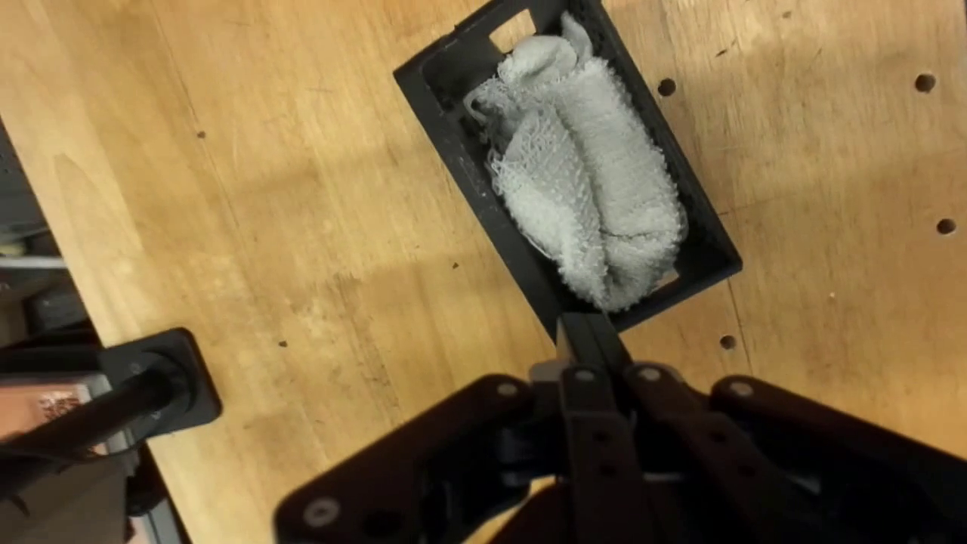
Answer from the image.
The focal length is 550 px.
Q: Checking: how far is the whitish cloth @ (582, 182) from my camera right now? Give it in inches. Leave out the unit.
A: 8.7
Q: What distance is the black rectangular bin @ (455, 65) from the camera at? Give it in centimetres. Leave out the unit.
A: 23.1
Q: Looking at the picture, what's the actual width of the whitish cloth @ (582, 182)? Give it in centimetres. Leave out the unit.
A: 6.4
